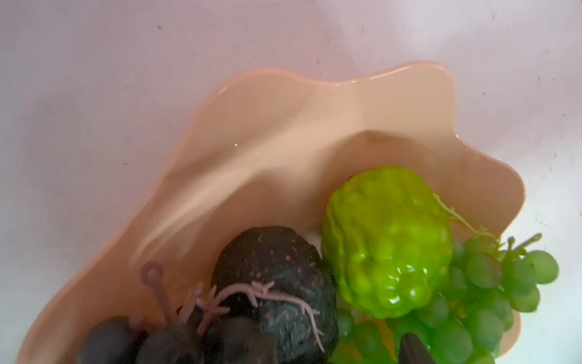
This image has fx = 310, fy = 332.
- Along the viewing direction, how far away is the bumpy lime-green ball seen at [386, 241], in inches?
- 5.5 in.
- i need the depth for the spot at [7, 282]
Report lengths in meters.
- 0.154 m.
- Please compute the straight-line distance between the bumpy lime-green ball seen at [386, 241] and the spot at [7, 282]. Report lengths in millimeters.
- 165 mm.
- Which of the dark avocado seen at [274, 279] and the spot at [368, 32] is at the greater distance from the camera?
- The spot at [368, 32].
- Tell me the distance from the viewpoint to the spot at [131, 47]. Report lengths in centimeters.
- 15.5 cm.
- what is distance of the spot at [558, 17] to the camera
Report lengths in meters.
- 0.267 m.
